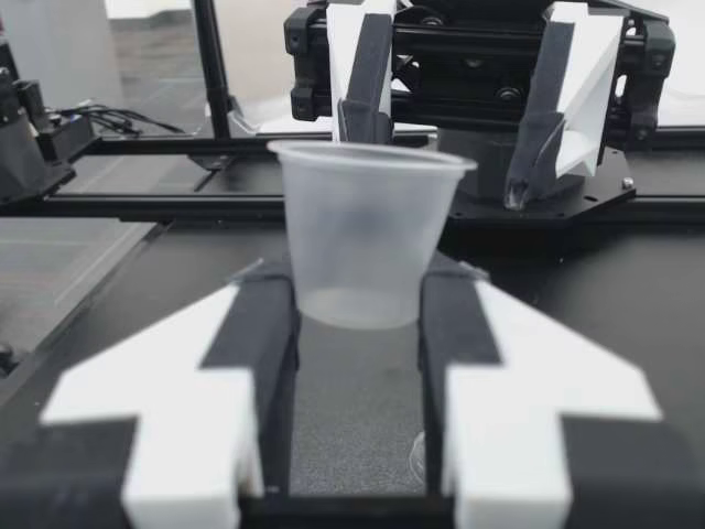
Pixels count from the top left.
### Measured from the camera, is the point at (x=128, y=301) farther than the point at (x=604, y=335)? Reply YES or NO.
YES

### Which lies at the greater depth: the point at (x=418, y=438) or the point at (x=477, y=213)?
The point at (x=477, y=213) sits farther back.

